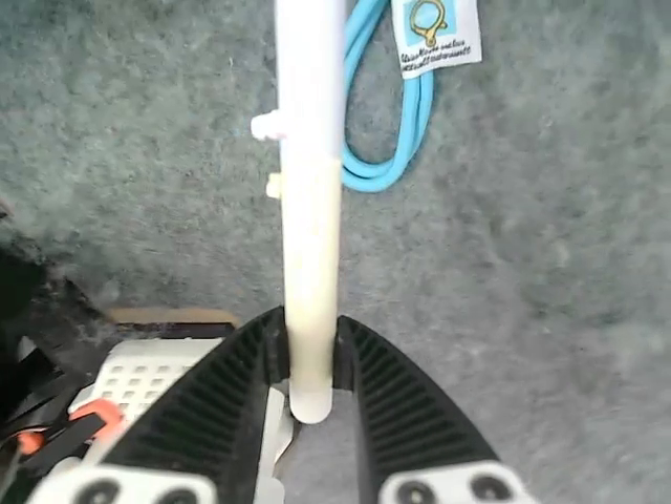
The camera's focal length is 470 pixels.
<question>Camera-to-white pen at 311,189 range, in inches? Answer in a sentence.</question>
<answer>The camera is 3.9 in from the white pen at 311,189.</answer>
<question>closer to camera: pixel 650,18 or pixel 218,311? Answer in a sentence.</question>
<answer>Pretty sure it's pixel 650,18.</answer>
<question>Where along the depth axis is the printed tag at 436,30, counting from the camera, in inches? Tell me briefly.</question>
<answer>Estimated at 6.8 in.</answer>
